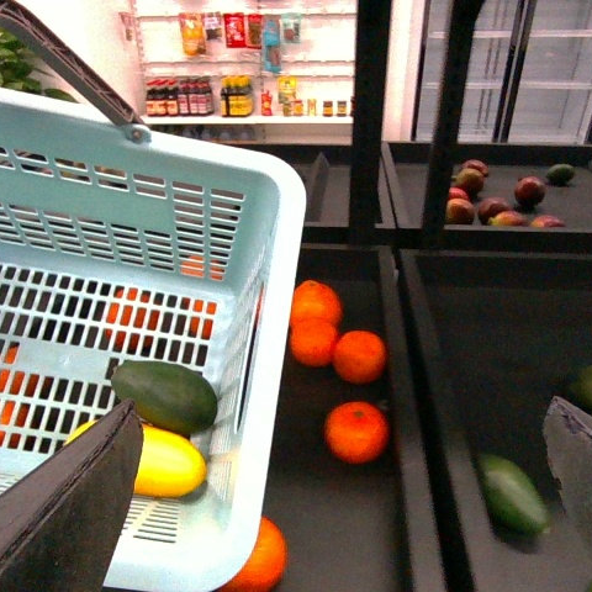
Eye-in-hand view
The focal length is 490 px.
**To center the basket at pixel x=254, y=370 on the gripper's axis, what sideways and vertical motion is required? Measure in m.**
left 0.032 m and down 0.125 m

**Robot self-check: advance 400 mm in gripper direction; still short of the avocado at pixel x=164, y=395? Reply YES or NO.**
NO

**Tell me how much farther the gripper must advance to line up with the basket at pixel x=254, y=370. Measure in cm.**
approx. 17.3 cm

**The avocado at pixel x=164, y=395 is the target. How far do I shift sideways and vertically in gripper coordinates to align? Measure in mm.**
left 117 mm and down 208 mm

